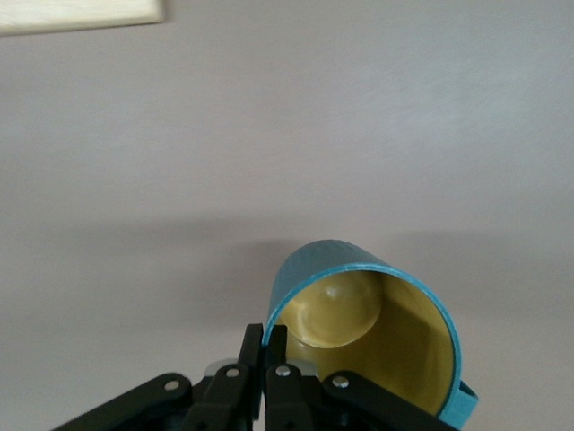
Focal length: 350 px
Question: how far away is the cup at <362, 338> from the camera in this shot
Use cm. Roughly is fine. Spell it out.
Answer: Twenty-two centimetres

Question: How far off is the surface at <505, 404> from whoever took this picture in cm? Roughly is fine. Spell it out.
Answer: Thirty-five centimetres

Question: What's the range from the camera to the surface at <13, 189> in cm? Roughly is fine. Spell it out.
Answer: Thirty-six centimetres

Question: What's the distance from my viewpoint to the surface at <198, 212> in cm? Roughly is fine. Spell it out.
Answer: Thirty-five centimetres

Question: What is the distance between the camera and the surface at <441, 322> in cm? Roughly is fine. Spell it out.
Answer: Fifteen centimetres

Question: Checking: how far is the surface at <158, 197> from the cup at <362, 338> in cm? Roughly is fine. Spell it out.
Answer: Twenty-four centimetres

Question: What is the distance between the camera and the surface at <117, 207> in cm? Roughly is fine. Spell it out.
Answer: Thirty-five centimetres

